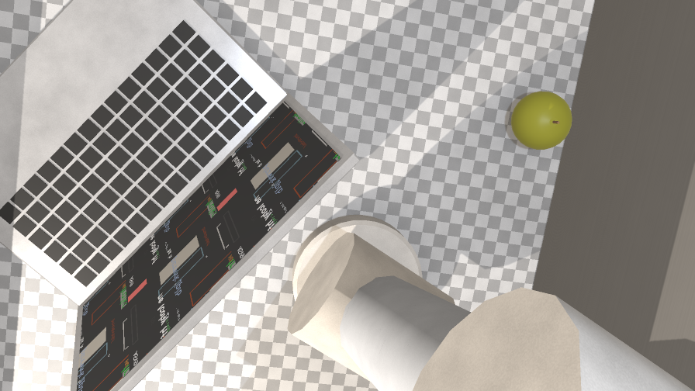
Between the laptop at pixel 150,173 and pixel 233,209, what's closest to the camera? Answer: pixel 233,209
Give the 3D distance separating pixel 106,92 and the laptop at pixel 150,173. (Unit: centimeters) Just the number. Answer: 8.7
What depth does the camera see pixel 106,92 at in centimeters? Just the number. Answer: 56.7
